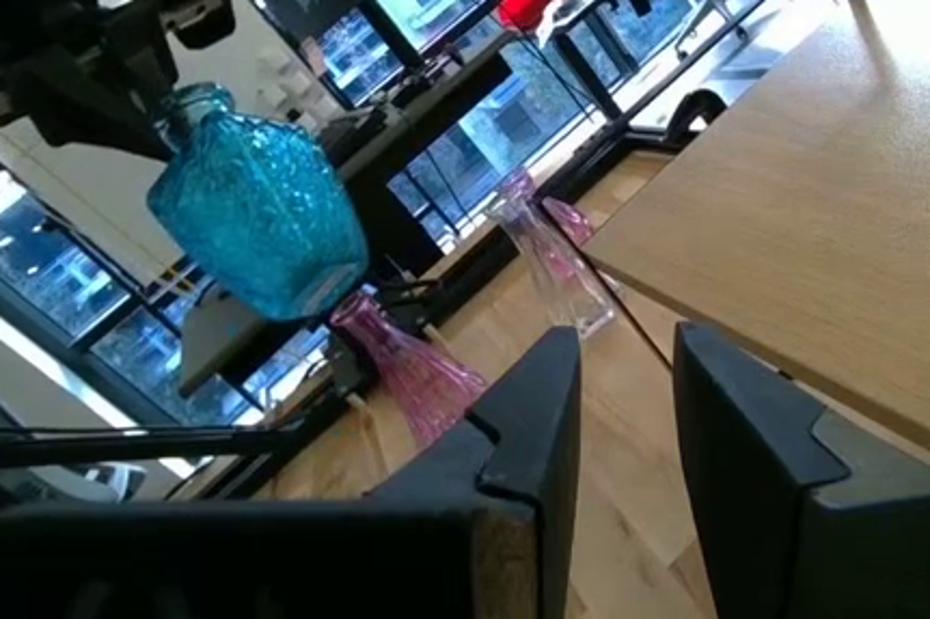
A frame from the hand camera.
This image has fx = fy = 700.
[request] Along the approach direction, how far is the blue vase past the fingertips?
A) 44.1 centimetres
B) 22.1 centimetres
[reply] B
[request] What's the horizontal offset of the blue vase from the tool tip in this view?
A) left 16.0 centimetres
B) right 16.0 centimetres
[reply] A
